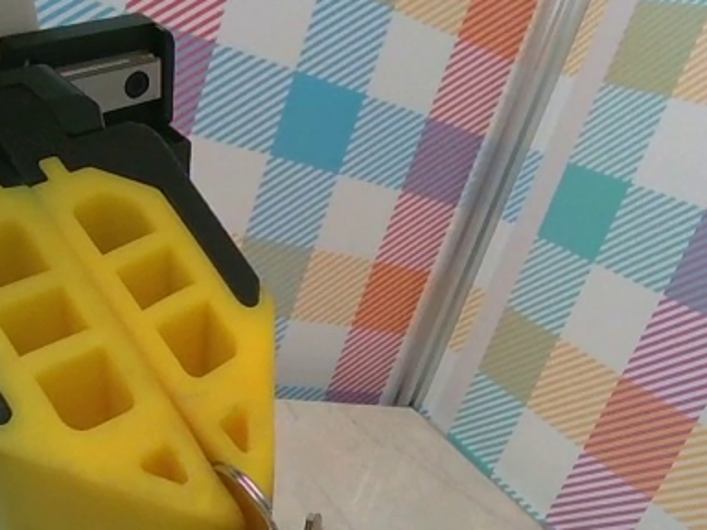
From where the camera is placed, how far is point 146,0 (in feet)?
2.106

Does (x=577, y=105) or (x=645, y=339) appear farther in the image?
(x=577, y=105)

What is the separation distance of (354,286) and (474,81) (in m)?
0.269

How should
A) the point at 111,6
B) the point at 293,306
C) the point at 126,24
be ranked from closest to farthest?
the point at 126,24 < the point at 111,6 < the point at 293,306

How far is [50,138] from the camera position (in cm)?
11.6

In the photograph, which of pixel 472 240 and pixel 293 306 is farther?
pixel 472 240

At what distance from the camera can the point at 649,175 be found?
0.752 metres

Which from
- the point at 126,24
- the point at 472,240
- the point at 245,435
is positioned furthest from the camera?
the point at 472,240

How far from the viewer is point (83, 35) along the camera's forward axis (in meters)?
0.144

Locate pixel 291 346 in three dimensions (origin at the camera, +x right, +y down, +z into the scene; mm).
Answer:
(-74, 99, 857)

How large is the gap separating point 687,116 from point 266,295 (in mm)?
713

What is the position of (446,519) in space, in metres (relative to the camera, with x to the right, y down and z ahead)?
(0.087, 0.240, 0.669)

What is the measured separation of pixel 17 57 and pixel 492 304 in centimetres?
79.1

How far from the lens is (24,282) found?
0.329 feet

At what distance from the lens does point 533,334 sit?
2.721ft

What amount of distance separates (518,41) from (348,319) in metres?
0.374

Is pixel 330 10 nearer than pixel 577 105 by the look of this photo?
Yes

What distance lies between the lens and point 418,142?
2.764 ft

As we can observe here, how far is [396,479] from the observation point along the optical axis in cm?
71.1

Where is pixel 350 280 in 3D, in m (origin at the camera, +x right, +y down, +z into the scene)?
(-0.004, 0.020, 0.866)

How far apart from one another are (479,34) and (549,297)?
0.986 feet

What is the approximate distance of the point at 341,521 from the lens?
1.977ft

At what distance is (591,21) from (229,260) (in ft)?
2.706
